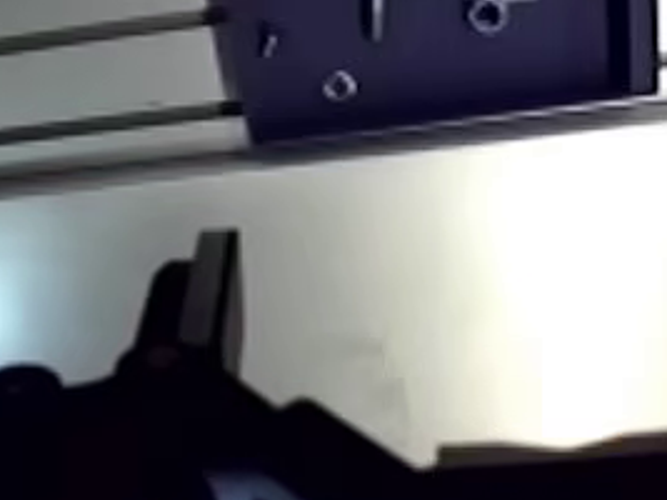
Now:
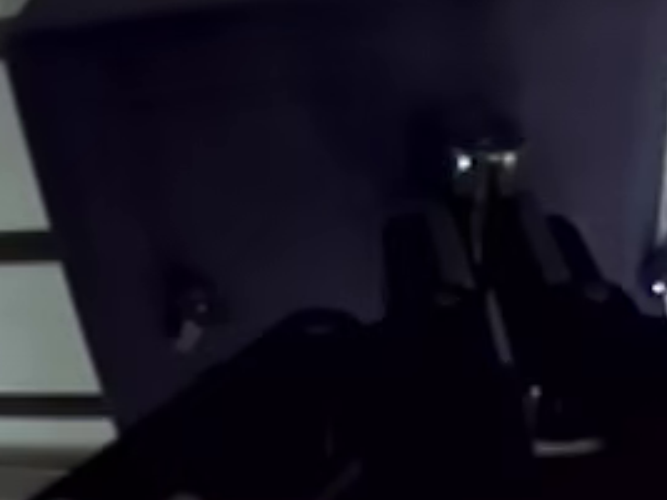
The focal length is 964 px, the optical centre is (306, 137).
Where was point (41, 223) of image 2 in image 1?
[204, 5]
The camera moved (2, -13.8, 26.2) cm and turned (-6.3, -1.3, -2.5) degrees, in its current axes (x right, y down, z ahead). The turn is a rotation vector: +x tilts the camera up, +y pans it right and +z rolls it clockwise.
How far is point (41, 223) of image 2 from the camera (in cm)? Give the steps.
Match in image 1: (204, 5)
Lens distortion: too large to triangulate
Depth ≈ 20.3 cm
